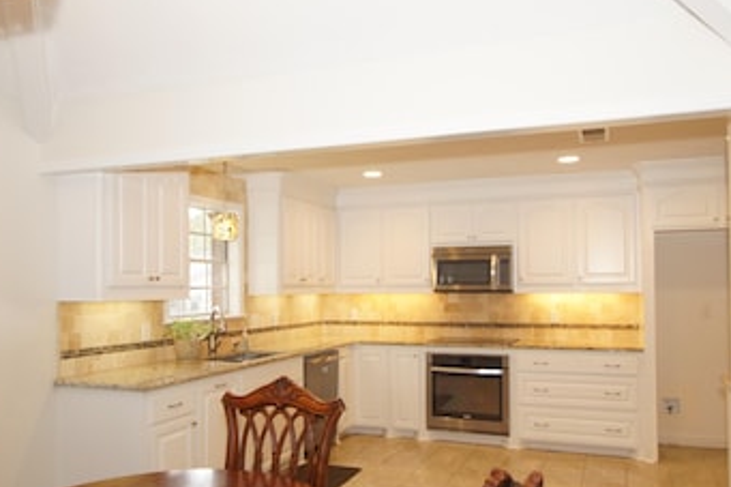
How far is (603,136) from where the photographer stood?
11.9 ft

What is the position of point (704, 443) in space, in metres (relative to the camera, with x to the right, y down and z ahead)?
(3.05, 1.81, 4.79)

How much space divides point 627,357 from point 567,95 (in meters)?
3.05

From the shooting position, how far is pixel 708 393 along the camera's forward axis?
480cm

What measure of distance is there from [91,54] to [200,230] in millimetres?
1960

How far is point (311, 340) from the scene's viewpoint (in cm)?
593

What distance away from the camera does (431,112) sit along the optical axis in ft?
8.00

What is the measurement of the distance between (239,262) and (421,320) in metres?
2.06

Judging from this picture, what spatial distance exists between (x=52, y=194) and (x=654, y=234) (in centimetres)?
451

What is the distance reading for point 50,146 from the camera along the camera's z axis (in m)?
3.30

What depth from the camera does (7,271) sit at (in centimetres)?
308

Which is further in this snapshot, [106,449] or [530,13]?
[106,449]

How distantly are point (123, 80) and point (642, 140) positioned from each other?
331 cm

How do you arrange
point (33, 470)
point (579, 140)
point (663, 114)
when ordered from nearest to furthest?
point (663, 114) → point (33, 470) → point (579, 140)

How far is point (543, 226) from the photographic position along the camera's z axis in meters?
5.12

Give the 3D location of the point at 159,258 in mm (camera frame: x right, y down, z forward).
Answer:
(-1341, 116, 3686)

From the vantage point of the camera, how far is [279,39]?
8.61 feet

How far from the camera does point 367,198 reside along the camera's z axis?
229 inches

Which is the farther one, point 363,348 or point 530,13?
point 363,348

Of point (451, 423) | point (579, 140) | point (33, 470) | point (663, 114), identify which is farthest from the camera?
point (451, 423)

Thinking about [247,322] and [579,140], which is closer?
[579,140]

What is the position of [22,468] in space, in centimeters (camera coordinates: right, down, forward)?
(-191, 127, 305)

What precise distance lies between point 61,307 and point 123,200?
29.6 inches
